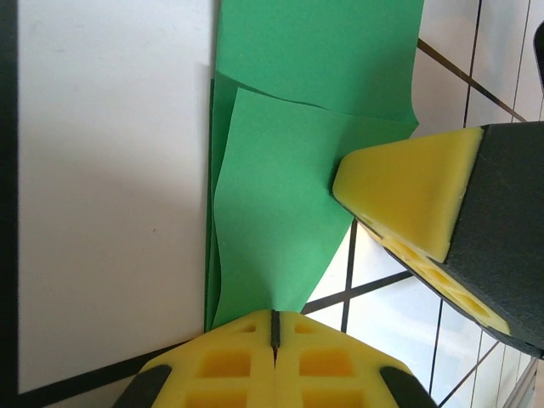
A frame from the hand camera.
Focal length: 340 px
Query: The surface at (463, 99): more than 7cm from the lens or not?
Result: Yes.
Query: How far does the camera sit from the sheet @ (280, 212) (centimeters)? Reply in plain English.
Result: Relative to the camera, the sheet @ (280, 212) sits at a depth of 9.4cm.
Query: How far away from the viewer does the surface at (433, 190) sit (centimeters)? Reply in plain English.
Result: Looking through the camera, the surface at (433, 190) is about 8.3cm away.
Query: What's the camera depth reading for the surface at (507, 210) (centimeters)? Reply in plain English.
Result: The surface at (507, 210) lies at roughly 7.8cm from the camera.
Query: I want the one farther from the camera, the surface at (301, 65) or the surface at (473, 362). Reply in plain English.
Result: Comparing how far the surface at (301, 65) and the surface at (473, 362) are from the camera, the farther is the surface at (473, 362).
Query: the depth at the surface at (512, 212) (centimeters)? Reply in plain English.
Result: The camera depth at the surface at (512, 212) is 7.8cm.
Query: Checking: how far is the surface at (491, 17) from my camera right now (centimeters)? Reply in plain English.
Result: By my estimate, the surface at (491, 17) is 19.3cm from the camera.
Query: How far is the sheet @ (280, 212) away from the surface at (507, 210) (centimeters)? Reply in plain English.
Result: From the sheet @ (280, 212) to the surface at (507, 210) it is 5.5cm.
